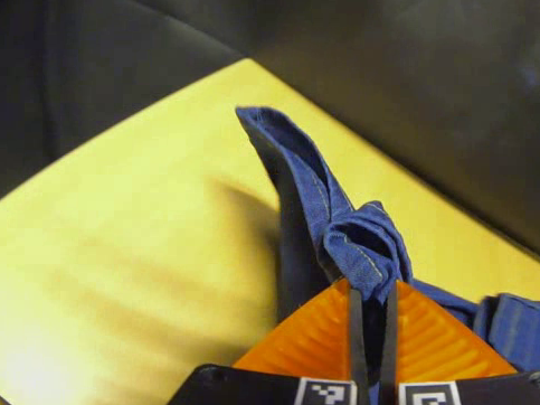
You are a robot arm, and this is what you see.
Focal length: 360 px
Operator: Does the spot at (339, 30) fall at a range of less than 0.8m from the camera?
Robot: yes
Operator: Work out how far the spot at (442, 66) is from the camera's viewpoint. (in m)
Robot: 0.340m
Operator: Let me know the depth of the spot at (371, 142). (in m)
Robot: 0.457m
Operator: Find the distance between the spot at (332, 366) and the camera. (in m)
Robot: 0.092m
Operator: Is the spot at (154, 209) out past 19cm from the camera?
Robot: yes
